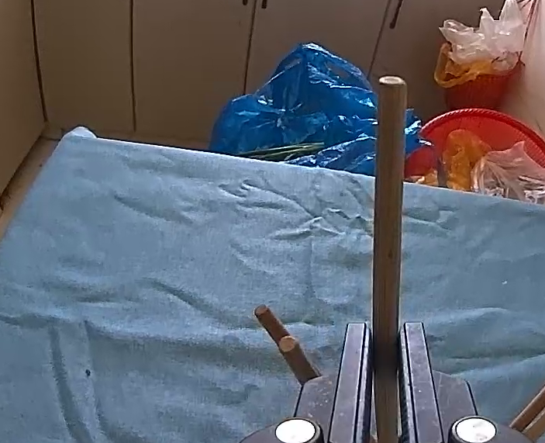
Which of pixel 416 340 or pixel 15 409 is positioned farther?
pixel 15 409

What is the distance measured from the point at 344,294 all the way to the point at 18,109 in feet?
4.537

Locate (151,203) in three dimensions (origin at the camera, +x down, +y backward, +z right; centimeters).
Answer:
(-1.6, -44.0, -11.5)

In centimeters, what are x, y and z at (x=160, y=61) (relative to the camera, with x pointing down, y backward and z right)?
(-47.7, -138.2, -35.9)

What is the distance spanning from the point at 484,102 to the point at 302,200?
0.867 metres

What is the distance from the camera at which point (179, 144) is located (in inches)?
62.49

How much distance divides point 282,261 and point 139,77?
3.957 feet

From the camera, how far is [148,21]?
1288 mm

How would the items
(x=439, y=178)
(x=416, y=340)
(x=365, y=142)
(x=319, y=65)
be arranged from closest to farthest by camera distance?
(x=416, y=340), (x=365, y=142), (x=439, y=178), (x=319, y=65)

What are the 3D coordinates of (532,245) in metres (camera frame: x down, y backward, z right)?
(0.027, -0.457, 0.278)

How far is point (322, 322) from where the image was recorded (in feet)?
1.212

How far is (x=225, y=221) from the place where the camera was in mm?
437

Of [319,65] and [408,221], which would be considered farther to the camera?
[319,65]

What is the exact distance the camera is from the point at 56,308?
1.145 feet

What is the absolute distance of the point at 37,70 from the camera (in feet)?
4.654

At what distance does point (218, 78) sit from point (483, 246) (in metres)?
1.130

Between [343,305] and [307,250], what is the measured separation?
0.065m

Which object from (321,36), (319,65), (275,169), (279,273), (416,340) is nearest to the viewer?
(416,340)

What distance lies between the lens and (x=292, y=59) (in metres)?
0.853

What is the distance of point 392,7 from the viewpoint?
1.203m

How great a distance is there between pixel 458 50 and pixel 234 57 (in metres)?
0.647

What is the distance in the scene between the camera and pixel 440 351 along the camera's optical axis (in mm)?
357

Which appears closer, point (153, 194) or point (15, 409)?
point (15, 409)
